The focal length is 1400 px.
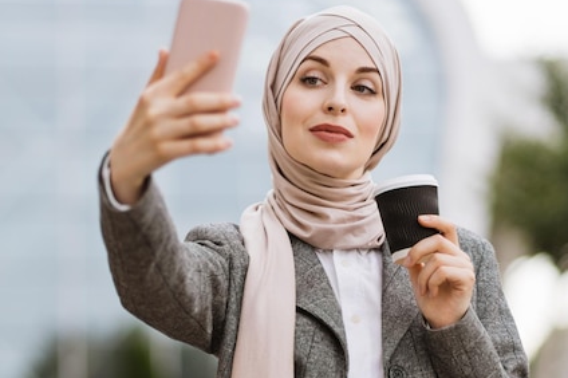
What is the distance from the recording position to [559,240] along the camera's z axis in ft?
49.5

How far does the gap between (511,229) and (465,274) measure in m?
14.1

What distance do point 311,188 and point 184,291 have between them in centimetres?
38

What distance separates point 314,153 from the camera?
2.37 m

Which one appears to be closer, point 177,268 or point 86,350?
point 177,268

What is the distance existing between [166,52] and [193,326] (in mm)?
497

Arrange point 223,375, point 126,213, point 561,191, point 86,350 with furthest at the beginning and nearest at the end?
point 86,350
point 561,191
point 223,375
point 126,213

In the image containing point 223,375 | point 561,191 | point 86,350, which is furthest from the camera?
point 86,350

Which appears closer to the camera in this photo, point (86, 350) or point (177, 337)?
point (177, 337)

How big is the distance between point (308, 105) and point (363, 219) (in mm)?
222

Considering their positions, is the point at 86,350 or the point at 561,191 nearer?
the point at 561,191

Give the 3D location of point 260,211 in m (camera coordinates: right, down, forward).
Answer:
(-0.04, 0.04, 2.49)

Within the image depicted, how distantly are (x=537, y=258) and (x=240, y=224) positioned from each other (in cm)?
1397

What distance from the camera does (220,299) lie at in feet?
7.46

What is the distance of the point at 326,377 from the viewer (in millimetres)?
2253

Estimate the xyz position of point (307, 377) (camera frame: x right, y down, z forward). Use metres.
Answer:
(0.04, 0.30, 2.25)

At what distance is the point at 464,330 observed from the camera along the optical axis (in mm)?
2241

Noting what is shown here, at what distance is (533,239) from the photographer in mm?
15435

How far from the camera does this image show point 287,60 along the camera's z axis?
95.4 inches

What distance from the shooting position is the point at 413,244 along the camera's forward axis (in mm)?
2234

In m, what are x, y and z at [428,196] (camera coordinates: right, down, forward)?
(0.23, 0.01, 2.25)

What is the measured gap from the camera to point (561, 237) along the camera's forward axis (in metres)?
15.0

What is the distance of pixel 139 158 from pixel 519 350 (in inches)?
34.4
